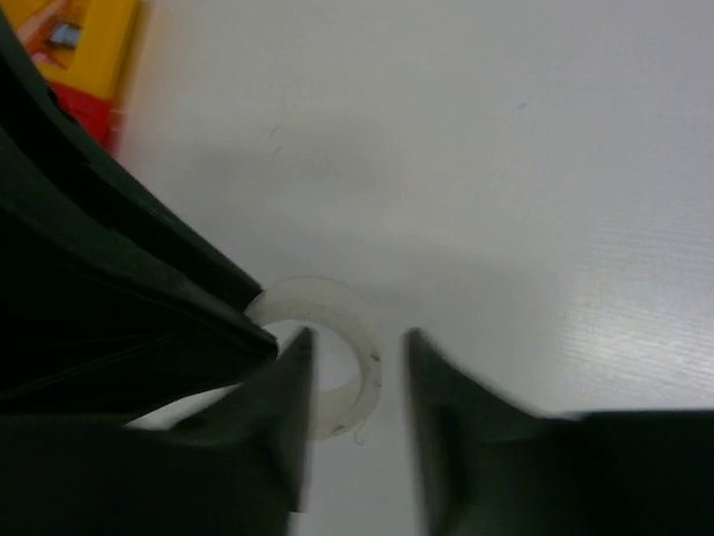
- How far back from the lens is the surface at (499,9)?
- About 300 millimeters.
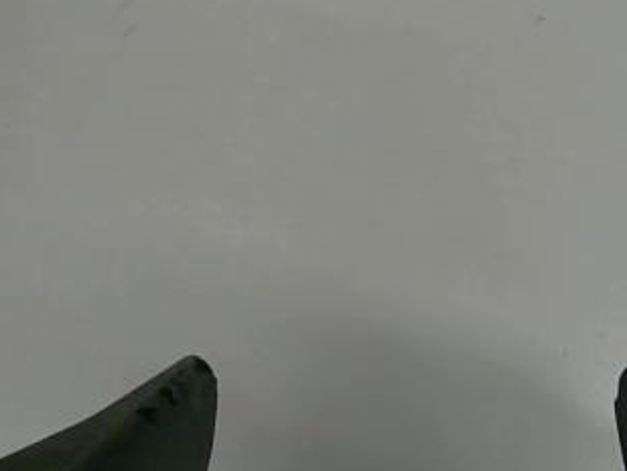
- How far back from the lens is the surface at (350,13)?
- About 340 millimeters.
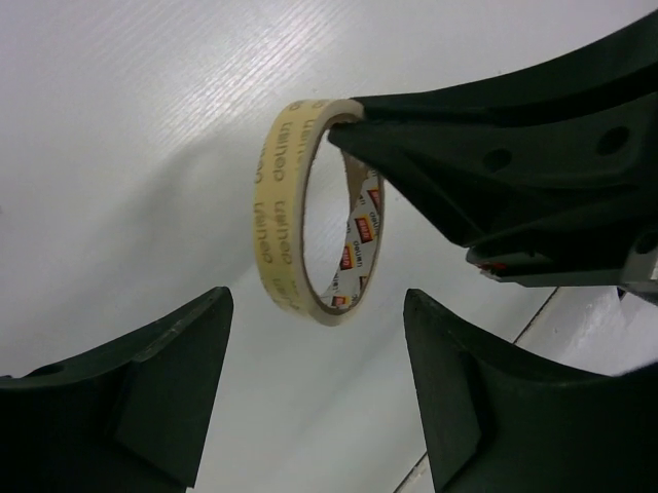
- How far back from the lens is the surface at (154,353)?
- About 86 millimeters.
